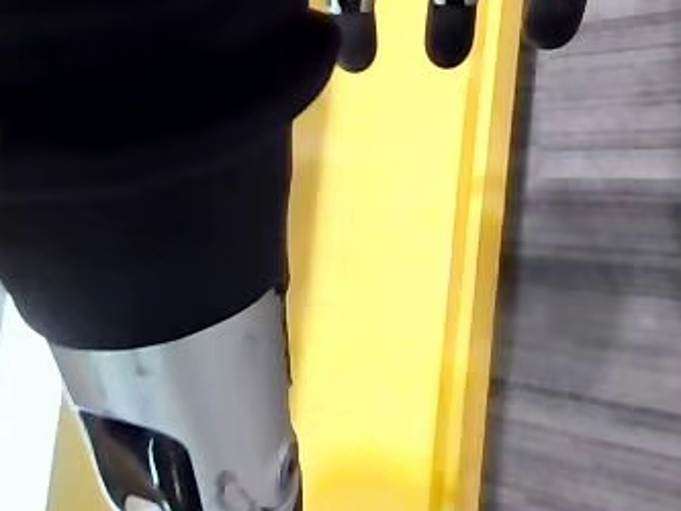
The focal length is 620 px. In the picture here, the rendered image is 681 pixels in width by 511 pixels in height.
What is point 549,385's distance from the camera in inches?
24.43

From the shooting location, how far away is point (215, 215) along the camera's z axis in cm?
6.1

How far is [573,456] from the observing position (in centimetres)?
60.3

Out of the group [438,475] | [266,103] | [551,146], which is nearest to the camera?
[266,103]

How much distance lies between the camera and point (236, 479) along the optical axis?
0.247 feet

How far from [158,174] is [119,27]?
0.01 metres

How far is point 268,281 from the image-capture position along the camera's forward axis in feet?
0.23

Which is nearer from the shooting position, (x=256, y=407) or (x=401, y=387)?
(x=256, y=407)

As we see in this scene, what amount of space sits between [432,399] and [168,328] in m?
0.44

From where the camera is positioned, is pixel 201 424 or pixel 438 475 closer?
pixel 201 424

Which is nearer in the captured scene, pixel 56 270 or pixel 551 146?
pixel 56 270

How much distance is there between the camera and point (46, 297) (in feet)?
0.20

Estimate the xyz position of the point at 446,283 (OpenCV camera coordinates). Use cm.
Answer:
(8.4, 2.0, 48.5)

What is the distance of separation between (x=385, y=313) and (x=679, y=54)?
0.38m

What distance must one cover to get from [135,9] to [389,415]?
484mm

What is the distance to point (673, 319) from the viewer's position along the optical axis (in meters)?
0.56

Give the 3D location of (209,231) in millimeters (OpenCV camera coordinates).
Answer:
(-13, -2, 61)

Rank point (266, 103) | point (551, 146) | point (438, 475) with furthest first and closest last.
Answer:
point (551, 146) → point (438, 475) → point (266, 103)

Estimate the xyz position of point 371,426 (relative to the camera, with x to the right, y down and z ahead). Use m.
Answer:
(0.026, 0.136, 0.511)

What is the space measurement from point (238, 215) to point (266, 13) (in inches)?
0.78

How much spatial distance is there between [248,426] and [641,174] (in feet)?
1.97

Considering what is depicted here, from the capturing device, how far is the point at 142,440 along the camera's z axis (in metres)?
0.07

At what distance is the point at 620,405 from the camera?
0.58 metres
